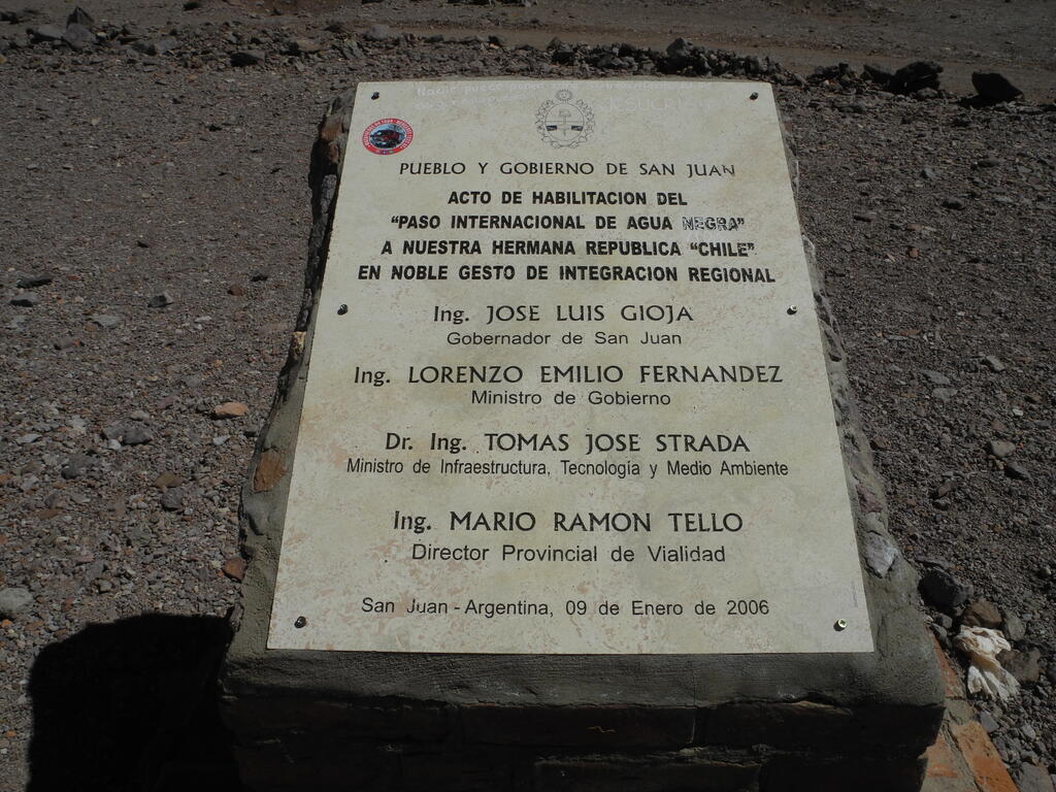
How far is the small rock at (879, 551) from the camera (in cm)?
104.7
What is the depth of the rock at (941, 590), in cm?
195.4
